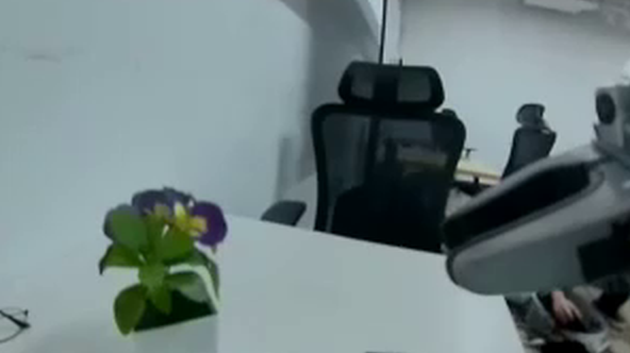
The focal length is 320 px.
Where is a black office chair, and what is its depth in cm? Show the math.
Position in the image: (392, 171)
Opposite edges: (312, 140), (456, 164)
Apparent size = √((456 − 312)² + (164 − 140)²) = 146 px
Physical size ≈ 46.7 cm
Depth = focal length × physical size ÷ apparent size = 320 × 46.7 ÷ 146 = 102.4 cm
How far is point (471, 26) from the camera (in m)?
3.301
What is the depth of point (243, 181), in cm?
88.5
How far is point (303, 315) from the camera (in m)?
0.336
